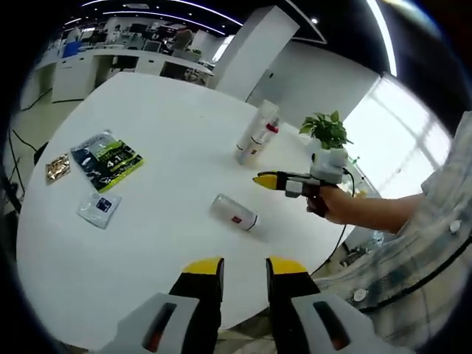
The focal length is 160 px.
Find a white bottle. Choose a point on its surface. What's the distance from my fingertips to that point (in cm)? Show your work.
Where the fingertips would meet: pixel (239, 246), depth ≈ 12.4 cm
White bottle: pixel (234, 212), depth ≈ 26.9 cm
Forward = object depth - fingertip depth = 26.9 - 12.4 = 14.5 cm
Right of the fingertips ≈ -1.1 cm
Down from the fingertips ≈ -0.7 cm
Distance = √(forward² + right² + down²) = √(14.5² + (-1.1)² + (-0.7)²) = 14.6 cm
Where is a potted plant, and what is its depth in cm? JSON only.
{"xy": [328, 140], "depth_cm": 90.1}
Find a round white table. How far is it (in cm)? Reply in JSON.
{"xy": [147, 243], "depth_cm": 17.5}
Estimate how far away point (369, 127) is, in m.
1.671
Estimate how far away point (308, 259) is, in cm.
31.3
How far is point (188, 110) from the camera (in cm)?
51.2
